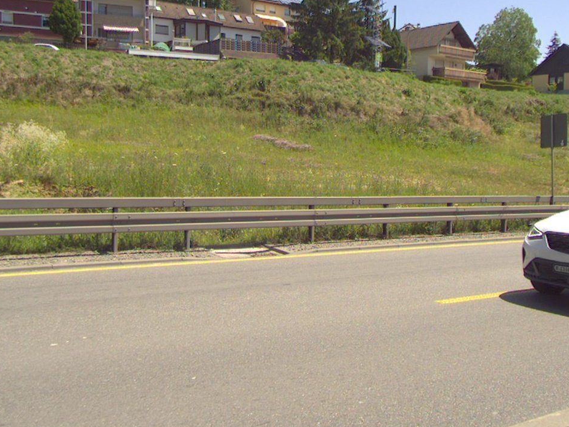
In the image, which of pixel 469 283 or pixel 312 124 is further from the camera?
pixel 312 124

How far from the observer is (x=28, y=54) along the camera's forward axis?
39705mm

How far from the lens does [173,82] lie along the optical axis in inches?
1684

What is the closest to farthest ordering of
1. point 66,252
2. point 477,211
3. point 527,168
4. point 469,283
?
point 469,283
point 66,252
point 477,211
point 527,168

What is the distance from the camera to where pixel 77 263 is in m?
8.45

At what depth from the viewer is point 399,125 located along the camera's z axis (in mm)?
40985

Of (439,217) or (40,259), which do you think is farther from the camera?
(439,217)

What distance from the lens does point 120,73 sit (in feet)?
137

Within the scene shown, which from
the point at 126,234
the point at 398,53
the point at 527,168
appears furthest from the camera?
the point at 398,53

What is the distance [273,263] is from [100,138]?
65.2ft

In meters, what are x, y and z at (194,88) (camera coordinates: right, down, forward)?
(-6.41, -8.53, 41.54)

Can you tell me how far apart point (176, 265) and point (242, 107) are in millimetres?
31101

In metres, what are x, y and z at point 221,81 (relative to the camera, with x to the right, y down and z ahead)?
(-4.76, -9.50, 43.48)

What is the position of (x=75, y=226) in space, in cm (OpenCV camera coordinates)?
(-324, 19, 903)

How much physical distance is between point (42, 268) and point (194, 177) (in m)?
7.20

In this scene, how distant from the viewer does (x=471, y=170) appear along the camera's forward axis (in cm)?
3181

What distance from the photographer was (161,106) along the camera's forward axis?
38.8m

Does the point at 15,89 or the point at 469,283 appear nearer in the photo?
the point at 469,283

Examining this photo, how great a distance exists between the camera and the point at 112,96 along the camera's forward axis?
38.3 meters

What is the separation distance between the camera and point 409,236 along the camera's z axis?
1263 centimetres

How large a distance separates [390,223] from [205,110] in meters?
27.1

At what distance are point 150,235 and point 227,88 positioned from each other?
1312 inches

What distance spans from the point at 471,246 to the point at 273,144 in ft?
72.5
